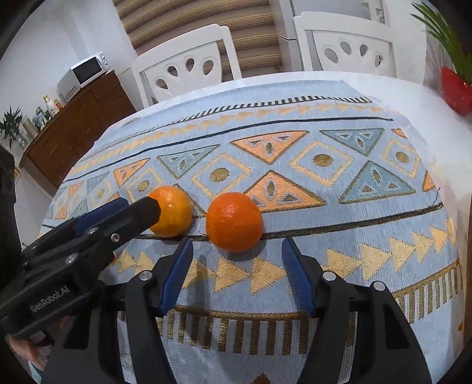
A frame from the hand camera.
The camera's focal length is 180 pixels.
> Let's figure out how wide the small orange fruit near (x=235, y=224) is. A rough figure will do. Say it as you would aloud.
Thirty-seven millimetres.
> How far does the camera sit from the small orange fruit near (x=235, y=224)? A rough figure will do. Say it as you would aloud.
One hundred nine millimetres.
